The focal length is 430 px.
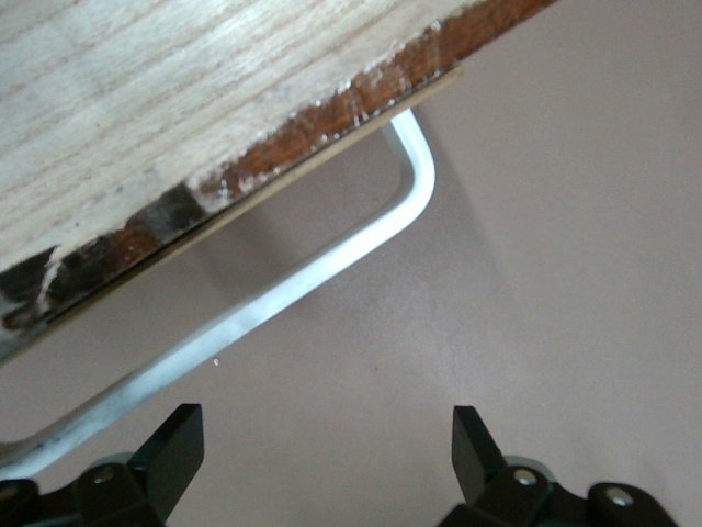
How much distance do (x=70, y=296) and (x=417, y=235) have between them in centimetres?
22.0

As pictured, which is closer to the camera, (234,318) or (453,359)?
(234,318)

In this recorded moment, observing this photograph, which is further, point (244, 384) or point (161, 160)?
point (244, 384)

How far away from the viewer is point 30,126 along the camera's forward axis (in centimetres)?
12.9

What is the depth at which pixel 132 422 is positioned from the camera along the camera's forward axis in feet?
0.87

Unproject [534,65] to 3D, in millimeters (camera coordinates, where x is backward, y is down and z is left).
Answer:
(-287, -138, -123)

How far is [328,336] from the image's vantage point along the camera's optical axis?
285 millimetres

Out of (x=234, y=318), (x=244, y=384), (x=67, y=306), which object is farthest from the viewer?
(x=244, y=384)

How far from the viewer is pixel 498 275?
0.30m

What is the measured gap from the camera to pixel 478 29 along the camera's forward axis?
0.11 m

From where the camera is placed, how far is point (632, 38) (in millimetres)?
299

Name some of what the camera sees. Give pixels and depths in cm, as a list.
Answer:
- handle (330, 265): 12.6 cm

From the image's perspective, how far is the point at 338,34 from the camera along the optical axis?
11.8cm

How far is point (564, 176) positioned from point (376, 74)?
23.8cm

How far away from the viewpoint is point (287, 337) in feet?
0.92

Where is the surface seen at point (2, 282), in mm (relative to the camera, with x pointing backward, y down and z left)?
(-97, 3, 81)

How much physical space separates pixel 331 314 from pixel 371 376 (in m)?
0.05

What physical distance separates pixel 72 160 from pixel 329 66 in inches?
3.33
